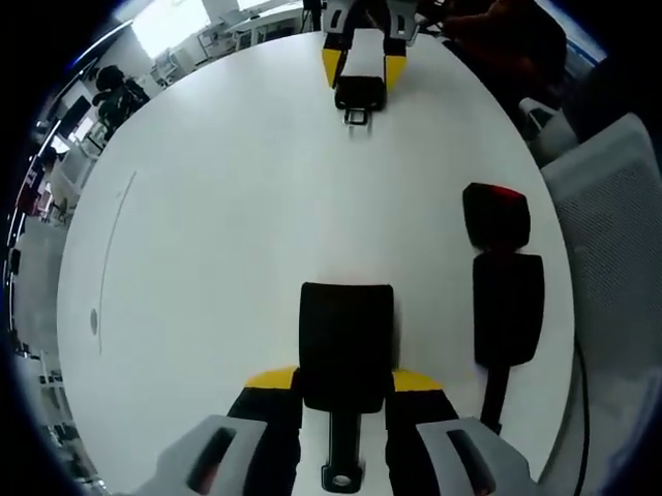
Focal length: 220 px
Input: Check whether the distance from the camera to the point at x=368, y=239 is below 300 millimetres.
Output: Yes.
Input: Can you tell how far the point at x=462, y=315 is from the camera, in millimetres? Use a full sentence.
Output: In this image, the depth of the point at x=462, y=315 is roughly 132 millimetres.
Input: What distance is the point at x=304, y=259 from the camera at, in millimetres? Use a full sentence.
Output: The point at x=304, y=259 has a depth from the camera of 151 millimetres.
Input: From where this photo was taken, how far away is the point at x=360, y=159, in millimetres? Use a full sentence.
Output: The point at x=360, y=159 appears at a camera distance of 168 millimetres.
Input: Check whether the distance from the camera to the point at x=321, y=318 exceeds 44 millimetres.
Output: Yes.
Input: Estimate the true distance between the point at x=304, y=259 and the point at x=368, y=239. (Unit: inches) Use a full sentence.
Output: As the crow flies, the point at x=304, y=259 to the point at x=368, y=239 is 1.8 inches.
